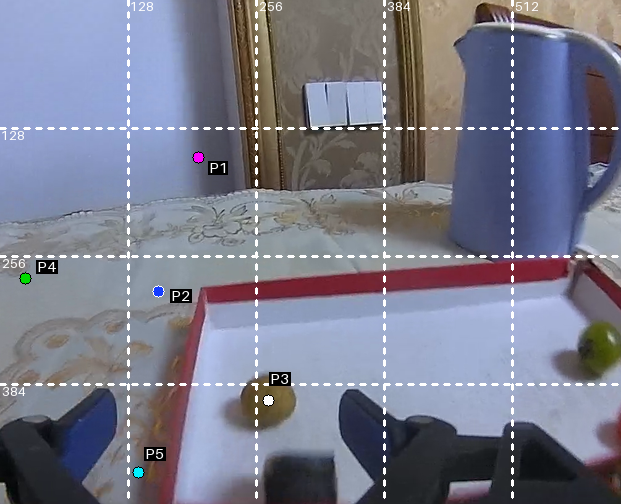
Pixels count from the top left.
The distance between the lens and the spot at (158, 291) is 37 cm.
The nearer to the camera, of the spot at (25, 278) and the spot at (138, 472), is the spot at (138, 472).
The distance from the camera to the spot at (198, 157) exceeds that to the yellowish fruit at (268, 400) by 67 cm.
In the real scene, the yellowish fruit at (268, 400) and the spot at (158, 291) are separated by 19 cm, point to point.
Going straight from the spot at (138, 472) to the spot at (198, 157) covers 77 cm.
